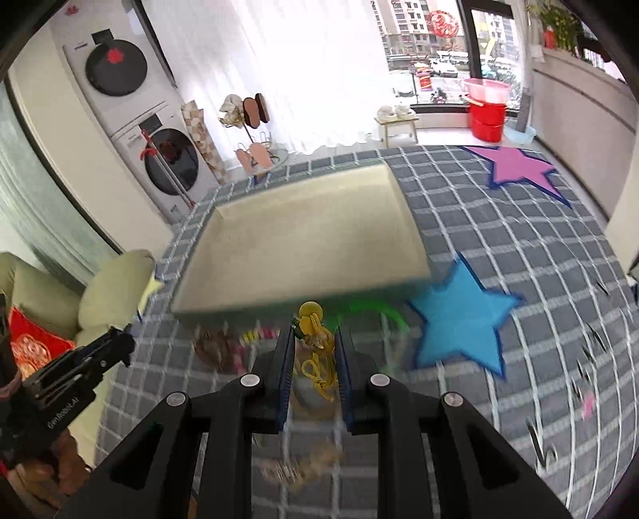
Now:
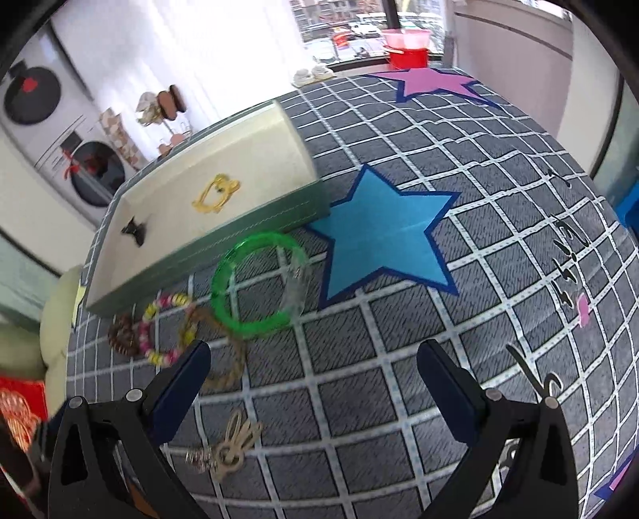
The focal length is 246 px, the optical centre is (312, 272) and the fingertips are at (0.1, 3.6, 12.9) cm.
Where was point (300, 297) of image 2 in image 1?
[395, 358]
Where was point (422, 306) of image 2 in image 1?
[479, 382]
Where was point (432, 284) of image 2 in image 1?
[489, 367]
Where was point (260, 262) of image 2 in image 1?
[363, 321]
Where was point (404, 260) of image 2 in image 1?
[474, 345]
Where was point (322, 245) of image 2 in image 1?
[417, 320]
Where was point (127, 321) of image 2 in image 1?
[218, 337]
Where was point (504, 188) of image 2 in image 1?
[557, 295]
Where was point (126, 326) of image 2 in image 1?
[217, 341]
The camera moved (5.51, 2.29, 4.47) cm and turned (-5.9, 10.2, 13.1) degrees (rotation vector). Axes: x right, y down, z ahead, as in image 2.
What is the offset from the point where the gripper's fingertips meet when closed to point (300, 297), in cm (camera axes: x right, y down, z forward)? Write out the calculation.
Match in image 1: (395, 358)
Lens distortion: too large to triangulate
Depth by eye ≈ 16.1 cm
Right of the camera = (x - centre x) × depth / focal length = (300 - 312) × 16.1 / 246 = -0.8 cm
Down from the camera = (y - centre y) × depth / focal length = (297 - 272) × 16.1 / 246 = 1.6 cm
From the fingertips = (right, down, depth) - fingertips = (-0.8, 1.6, 16.1) - (0.1, 3.6, 12.9) = (-0.9, -2.0, 3.2) cm
Between the fingers? no
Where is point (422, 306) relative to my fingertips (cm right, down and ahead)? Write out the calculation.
Match in image 1: (479, 382)
Lens distortion: too large to triangulate
Depth by eye ≈ 13.6 cm
Right of the camera ≈ 6.6 cm
Down from the camera ≈ 2.0 cm
From the fingertips = (right, down, depth) - fingertips = (6.6, 2.0, 13.6) - (0.1, 3.6, 12.9) = (6.5, -1.6, 0.7) cm
Between the fingers? no
